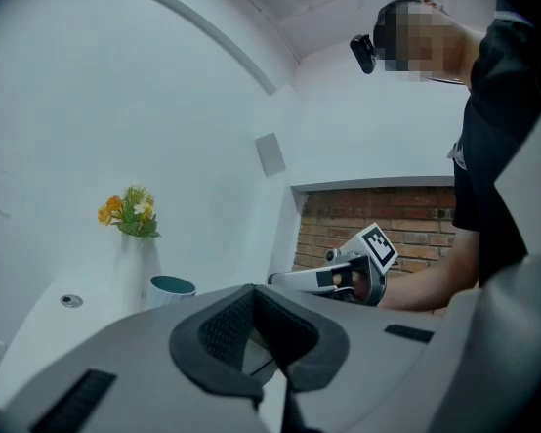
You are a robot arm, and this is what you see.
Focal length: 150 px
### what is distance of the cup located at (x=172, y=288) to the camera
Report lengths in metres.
0.209 metres

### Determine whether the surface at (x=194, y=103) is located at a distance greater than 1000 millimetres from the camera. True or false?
false

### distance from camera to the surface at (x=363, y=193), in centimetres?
70.8 centimetres

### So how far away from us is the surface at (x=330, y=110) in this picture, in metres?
0.794 metres

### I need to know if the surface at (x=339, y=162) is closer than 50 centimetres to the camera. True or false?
false

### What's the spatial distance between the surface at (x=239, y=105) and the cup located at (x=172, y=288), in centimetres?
89.1 centimetres

